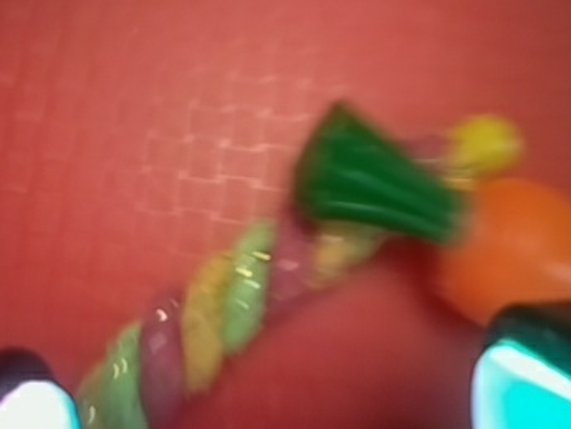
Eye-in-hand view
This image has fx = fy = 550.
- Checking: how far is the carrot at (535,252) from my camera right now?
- 101 mm
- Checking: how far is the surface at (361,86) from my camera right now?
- 130 mm
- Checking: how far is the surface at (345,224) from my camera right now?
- 106 mm
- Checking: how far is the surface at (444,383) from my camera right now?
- 122 mm
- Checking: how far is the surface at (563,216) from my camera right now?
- 104 mm
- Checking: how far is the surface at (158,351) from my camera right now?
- 108 mm
